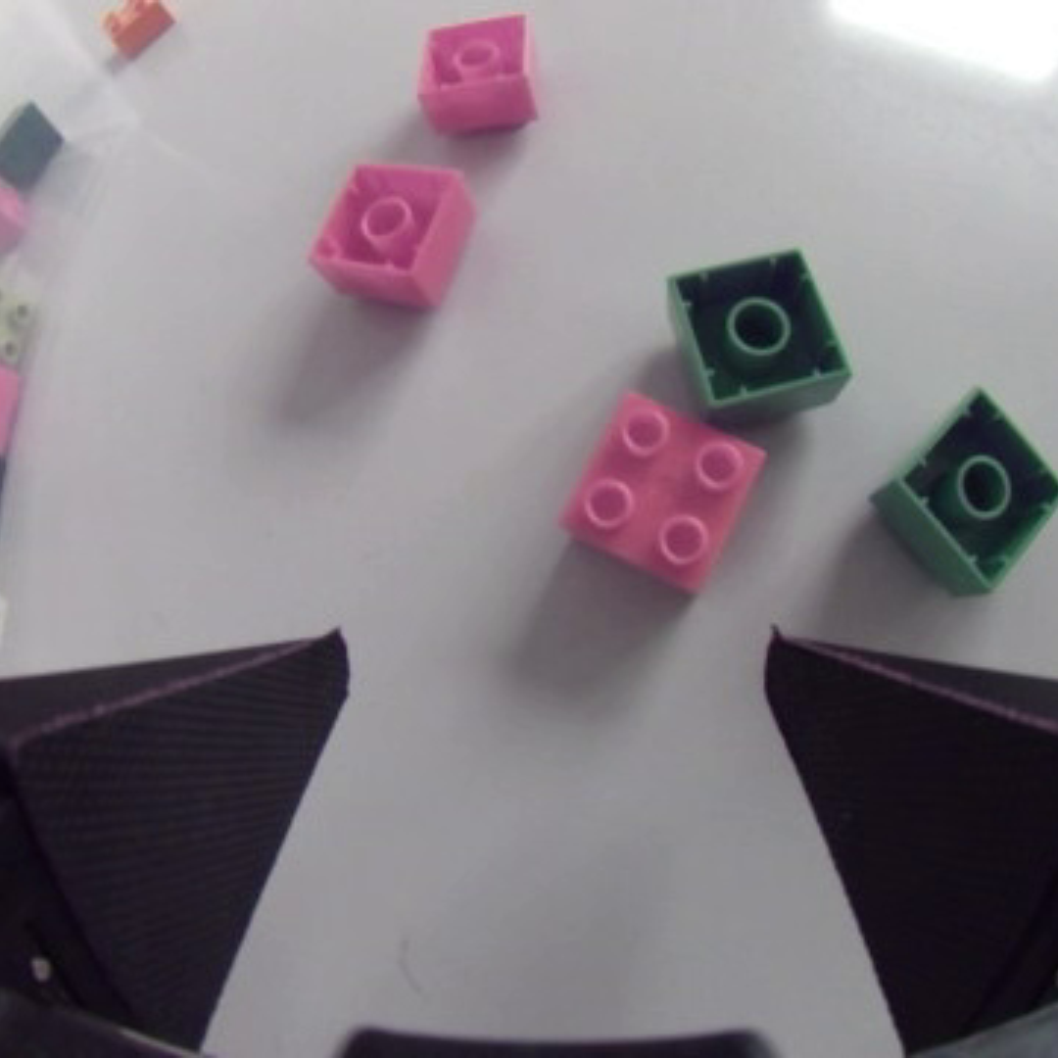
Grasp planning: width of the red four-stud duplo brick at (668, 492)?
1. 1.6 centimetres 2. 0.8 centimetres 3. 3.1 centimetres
3. 3.1 centimetres
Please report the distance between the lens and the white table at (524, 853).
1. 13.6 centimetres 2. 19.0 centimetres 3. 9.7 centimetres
1. 13.6 centimetres
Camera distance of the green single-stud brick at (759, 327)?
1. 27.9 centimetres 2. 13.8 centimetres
2. 13.8 centimetres
